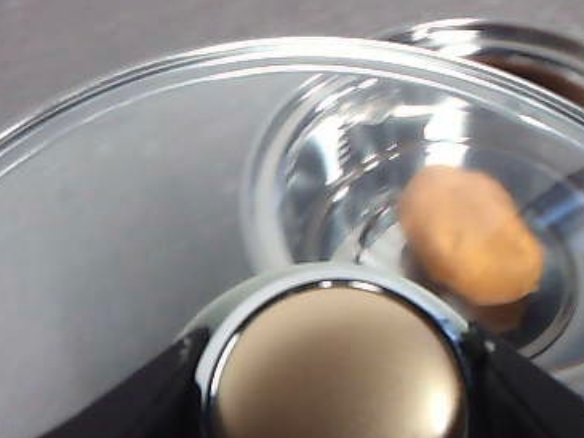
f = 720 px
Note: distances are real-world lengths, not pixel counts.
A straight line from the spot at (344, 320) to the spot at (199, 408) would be 2.6 centimetres long.
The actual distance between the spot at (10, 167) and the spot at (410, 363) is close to 11.9 centimetres.
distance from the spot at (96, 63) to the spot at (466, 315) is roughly 49.0 centimetres
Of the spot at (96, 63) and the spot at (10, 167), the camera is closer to the spot at (10, 167).
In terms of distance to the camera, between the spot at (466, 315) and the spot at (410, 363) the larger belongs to the spot at (466, 315).
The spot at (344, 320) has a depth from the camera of 10.9 centimetres.
